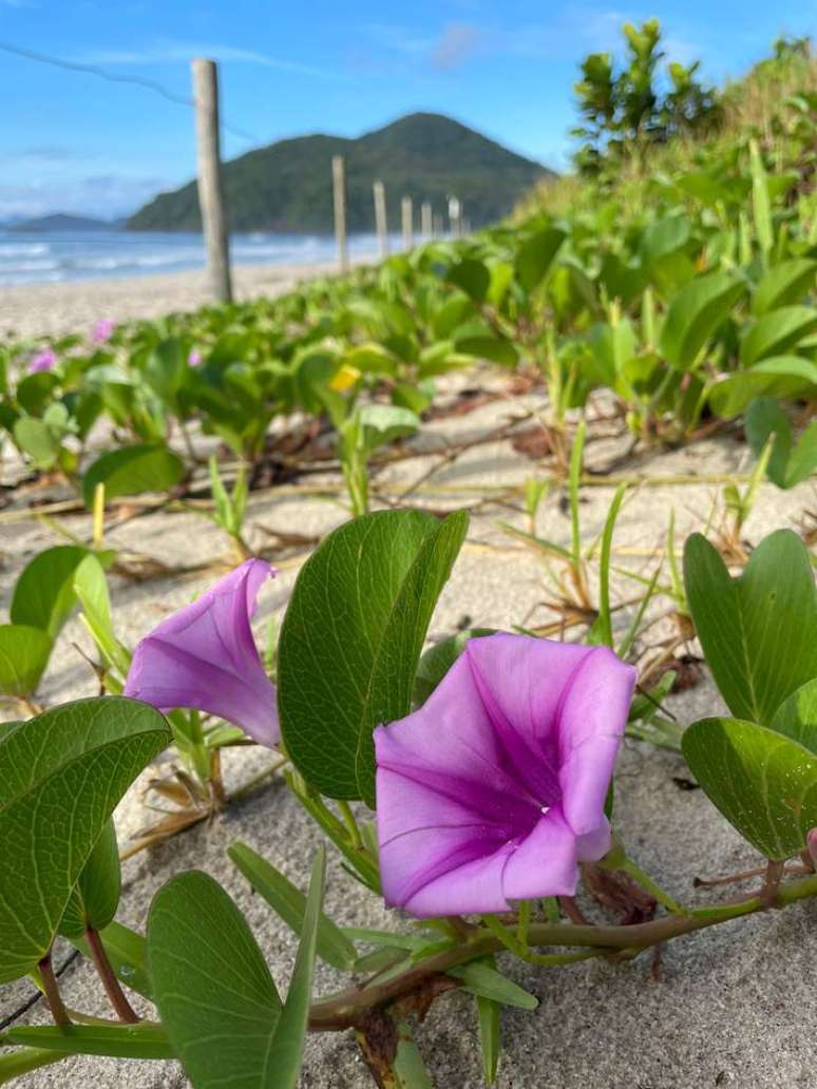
How far away from the viewer does the spot at pixel (298, 633) sit?
A: 1246 millimetres B: 331 millimetres C: 2418 millimetres D: 642 millimetres
B
How far away from the viewer does the purple morning glory flower seen at (501, 776) sit?
A: 155 millimetres B: 78 millimetres C: 307 millimetres
C
How far away from the viewer does the green heart-shaped leaf seen at (359, 639) sit?
A: 333 millimetres B: 89 millimetres C: 46 millimetres D: 172 millimetres
A
How far away from the viewer does the spot at pixel (202, 799) sit?
A: 329 millimetres B: 679 millimetres C: 472 millimetres
C
How far away from the viewer does the spot at pixel (424, 747) sit?
A: 1401 millimetres B: 3022 millimetres C: 301 millimetres D: 649 millimetres
C
